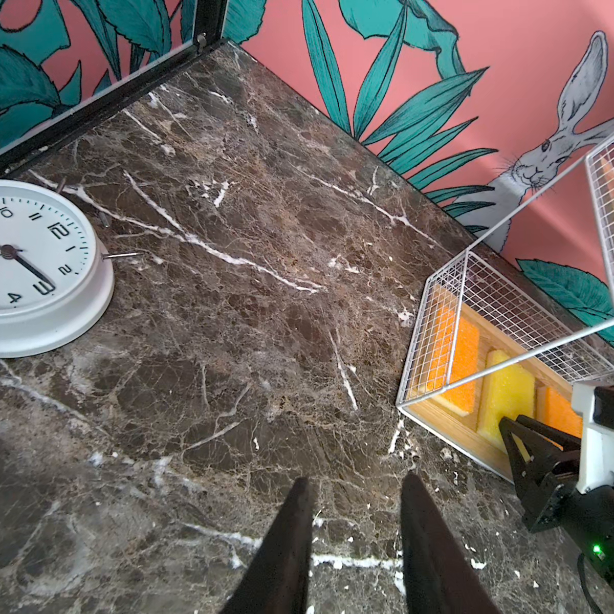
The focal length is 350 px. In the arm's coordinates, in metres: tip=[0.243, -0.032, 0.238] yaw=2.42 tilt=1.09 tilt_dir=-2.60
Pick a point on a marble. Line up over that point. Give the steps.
Marble: pixel (85, 474)
Where the gripper would land: (200, 511)
Gap right in the picture: about -0.080 m
Gap up in the picture: about 0.021 m
Picture right, in the arm's axes = (cos(yaw), sin(yaw)) = (cos(2.42), sin(2.42)) = (-0.751, 0.661)
Picture up, in the arm's axes = (-sin(yaw), cos(yaw)) = (-0.661, -0.751)
Move = gap right * picture right + gap up * picture up = -0.080 * (-0.751, 0.661) + 0.021 * (-0.661, -0.751) = (0.046, -0.069) m
Goal = tip + move = (0.243, -0.032) + (0.046, -0.069) = (0.289, -0.101) m
Distance to move = sqrt(0.046^2 + (-0.069)^2) = 0.083 m
Lined up already (within 0.02 m)? 0.083 >= 0.02, so no
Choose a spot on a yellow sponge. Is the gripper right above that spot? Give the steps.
Yellow sponge: pixel (508, 385)
Where the gripper would land: (200, 511)
Gap right in the picture: about 0.351 m
Gap up in the picture: about 0.131 m
Picture right, in the arm's axes = (cos(yaw), sin(yaw)) = (cos(2.42), sin(2.42)) = (-0.751, 0.661)
Picture up, in the arm's axes = (-sin(yaw), cos(yaw)) = (-0.661, -0.751)
Move = gap right * picture right + gap up * picture up = 0.351 * (-0.751, 0.661) + 0.131 * (-0.661, -0.751) = (-0.350, 0.134) m
Goal = tip + move = (0.243, -0.032) + (-0.350, 0.134) = (-0.107, 0.102) m
Distance to move = sqrt((-0.350)^2 + 0.134^2) = 0.375 m
Lined up (within 0.02 m)? 0.375 >= 0.02, so no
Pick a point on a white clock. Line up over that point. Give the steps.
White clock: pixel (0, 267)
Where the gripper would land: (200, 511)
Gap right in the picture: about -0.162 m
Gap up in the picture: about 0.134 m
Picture right, in the arm's axes = (cos(yaw), sin(yaw)) = (cos(2.42), sin(2.42)) = (-0.751, 0.661)
Picture up, in the arm's axes = (-sin(yaw), cos(yaw)) = (-0.661, -0.751)
Move = gap right * picture right + gap up * picture up = -0.162 * (-0.751, 0.661) + 0.134 * (-0.661, -0.751) = (0.033, -0.208) m
Goal = tip + move = (0.243, -0.032) + (0.033, -0.208) = (0.276, -0.240) m
Distance to move = sqrt(0.033^2 + (-0.208)^2) = 0.211 m
Lined up already (within 0.02 m)? 0.211 >= 0.02, so no
